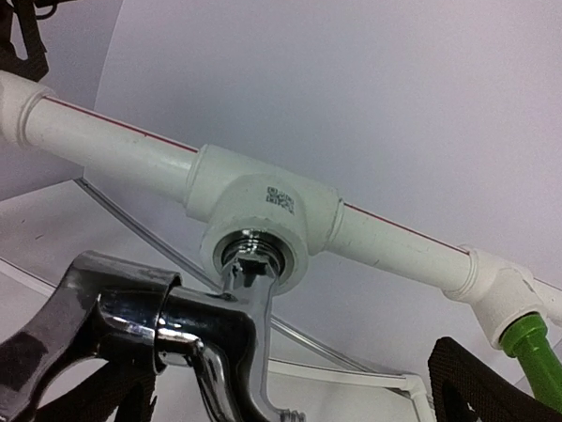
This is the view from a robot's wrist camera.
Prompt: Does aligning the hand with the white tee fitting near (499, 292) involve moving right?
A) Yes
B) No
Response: A

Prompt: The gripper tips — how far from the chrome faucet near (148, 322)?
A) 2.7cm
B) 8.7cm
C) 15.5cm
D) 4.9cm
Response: D

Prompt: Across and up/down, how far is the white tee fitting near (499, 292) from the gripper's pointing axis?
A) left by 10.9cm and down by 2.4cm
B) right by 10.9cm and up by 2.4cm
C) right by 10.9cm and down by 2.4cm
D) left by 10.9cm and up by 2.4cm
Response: C

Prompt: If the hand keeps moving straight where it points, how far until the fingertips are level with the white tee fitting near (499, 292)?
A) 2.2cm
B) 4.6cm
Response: B

